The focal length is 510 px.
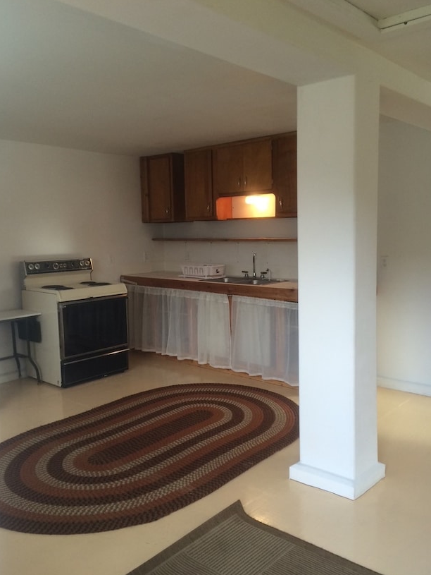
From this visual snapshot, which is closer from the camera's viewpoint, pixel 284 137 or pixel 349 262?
pixel 349 262

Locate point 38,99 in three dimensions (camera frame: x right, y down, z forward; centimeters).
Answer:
(-114, -121, 328)

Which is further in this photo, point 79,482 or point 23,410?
point 23,410

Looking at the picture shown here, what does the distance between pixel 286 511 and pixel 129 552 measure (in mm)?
770

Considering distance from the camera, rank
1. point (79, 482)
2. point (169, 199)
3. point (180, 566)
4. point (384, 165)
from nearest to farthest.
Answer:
point (180, 566), point (79, 482), point (384, 165), point (169, 199)

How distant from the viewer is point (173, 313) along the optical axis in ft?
17.0

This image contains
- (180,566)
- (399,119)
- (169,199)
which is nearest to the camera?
(180,566)

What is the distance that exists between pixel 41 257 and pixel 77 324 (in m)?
0.85

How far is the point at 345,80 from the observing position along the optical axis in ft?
7.83

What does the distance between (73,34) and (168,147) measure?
2922mm

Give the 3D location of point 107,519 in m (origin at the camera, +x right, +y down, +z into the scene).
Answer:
(-0.53, 1.13, 2.45)

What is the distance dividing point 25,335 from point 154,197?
204cm

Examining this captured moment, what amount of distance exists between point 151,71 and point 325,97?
95 cm

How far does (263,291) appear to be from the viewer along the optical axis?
14.3 feet

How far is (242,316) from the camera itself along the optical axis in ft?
15.0

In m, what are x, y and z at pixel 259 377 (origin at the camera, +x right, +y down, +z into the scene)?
(0.39, 0.81, 4.53)

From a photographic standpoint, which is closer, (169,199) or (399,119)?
(399,119)

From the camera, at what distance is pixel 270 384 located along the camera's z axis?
14.5ft

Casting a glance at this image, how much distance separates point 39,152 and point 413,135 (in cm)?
334

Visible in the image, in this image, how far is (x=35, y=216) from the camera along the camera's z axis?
190 inches

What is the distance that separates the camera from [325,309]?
8.45 feet

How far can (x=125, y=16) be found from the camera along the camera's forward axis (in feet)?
5.28

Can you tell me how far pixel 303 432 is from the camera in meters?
2.75
